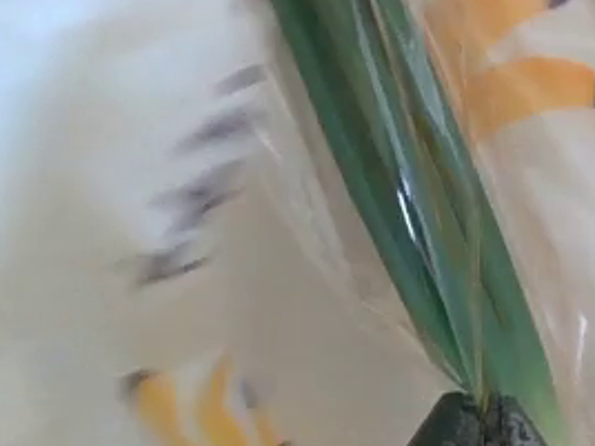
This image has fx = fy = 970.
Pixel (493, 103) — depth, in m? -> 0.190
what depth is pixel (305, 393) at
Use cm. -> 20.3
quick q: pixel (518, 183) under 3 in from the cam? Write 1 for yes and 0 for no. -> 0
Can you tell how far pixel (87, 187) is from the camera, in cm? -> 19.6
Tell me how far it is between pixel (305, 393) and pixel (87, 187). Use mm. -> 59
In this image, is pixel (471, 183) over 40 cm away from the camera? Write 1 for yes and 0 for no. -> 0
